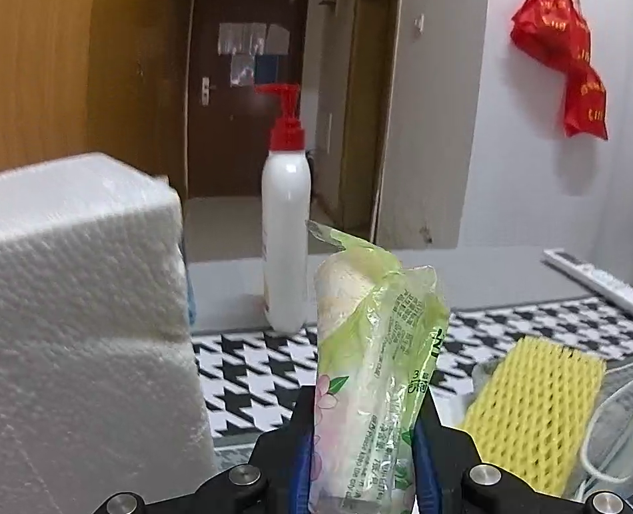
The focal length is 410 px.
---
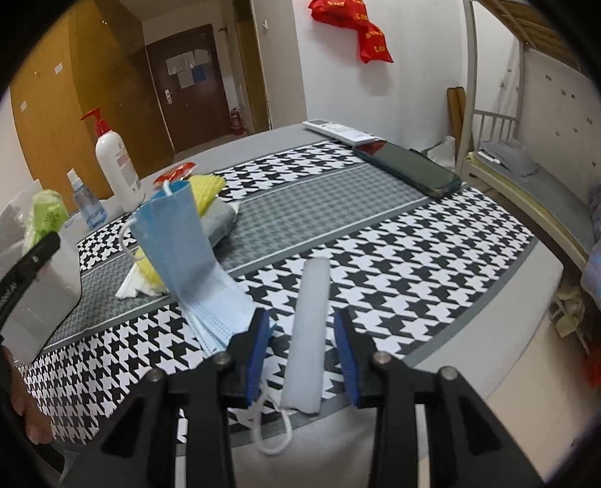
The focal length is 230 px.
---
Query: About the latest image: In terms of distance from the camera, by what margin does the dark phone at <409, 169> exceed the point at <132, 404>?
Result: 0.22 m
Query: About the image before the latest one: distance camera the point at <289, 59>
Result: 3.47 m
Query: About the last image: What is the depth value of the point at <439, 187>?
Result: 0.23 m
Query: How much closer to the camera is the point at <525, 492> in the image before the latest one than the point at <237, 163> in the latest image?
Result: 0.30 m
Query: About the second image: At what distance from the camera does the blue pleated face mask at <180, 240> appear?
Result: 0.14 m
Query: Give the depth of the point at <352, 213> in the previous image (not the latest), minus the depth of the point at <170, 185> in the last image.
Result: 2.81 m
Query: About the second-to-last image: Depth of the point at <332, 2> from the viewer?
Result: 2.97 m
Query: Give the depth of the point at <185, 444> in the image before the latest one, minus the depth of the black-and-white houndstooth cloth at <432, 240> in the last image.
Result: -0.05 m
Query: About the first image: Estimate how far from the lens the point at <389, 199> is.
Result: 2.06 m
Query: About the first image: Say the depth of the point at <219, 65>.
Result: 3.37 m
